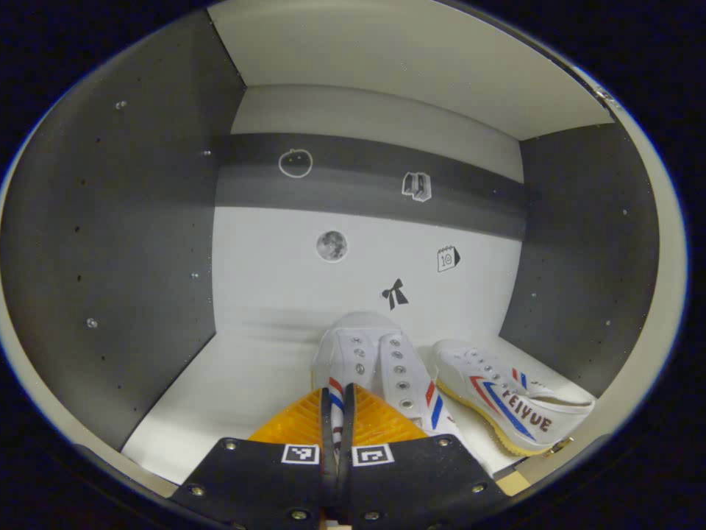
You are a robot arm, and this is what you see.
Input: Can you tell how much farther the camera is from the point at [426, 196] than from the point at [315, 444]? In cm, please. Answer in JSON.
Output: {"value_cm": 25.0}
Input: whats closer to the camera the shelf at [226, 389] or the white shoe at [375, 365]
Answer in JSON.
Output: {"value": "white shoe"}
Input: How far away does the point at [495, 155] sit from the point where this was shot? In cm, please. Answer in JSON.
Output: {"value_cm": 32.8}
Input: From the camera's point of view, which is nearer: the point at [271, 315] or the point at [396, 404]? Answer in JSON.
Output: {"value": "point at [396, 404]"}
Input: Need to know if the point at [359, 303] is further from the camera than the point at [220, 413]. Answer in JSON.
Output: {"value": true}
